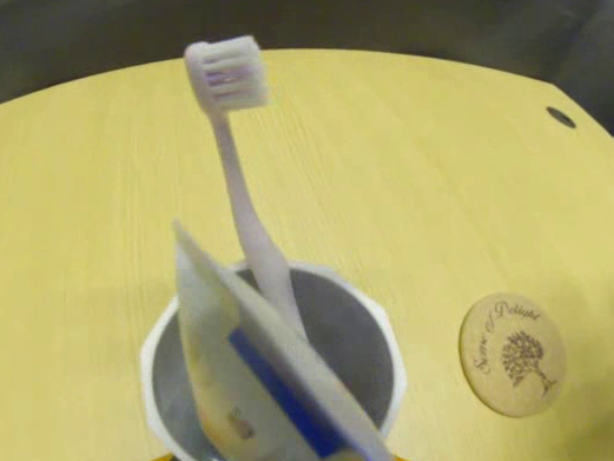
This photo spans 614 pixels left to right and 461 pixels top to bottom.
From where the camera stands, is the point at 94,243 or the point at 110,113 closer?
the point at 94,243

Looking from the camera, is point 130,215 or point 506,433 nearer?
point 506,433

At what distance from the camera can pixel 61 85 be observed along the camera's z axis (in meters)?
0.428

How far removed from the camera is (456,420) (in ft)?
0.649

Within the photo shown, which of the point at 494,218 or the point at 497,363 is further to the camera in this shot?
the point at 494,218

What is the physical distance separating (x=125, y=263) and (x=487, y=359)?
0.271 metres

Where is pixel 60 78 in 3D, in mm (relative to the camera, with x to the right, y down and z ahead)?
(-342, -277, 419)

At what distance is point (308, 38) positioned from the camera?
0.494m

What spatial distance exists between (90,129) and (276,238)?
269 mm

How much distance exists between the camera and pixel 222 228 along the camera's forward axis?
275 mm

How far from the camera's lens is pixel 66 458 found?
0.149 metres

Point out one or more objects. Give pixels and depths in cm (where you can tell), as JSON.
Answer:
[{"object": "pale toothbrush", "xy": [258, 243]}, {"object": "light wooden desktop", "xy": [18, 321], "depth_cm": 20.7}, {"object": "round wooden coaster", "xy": [513, 354], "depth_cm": 23.2}, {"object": "toothpaste tube", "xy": [277, 392]}, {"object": "cup", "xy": [348, 344]}]

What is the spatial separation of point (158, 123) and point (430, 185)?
279 millimetres

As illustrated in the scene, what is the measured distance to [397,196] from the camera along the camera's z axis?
1.048 ft

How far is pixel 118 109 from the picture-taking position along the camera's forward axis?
1.246ft

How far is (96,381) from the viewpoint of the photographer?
0.612ft

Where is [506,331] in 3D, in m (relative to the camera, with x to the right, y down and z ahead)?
(0.153, 0.079, 0.245)

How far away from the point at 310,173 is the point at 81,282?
0.691 ft
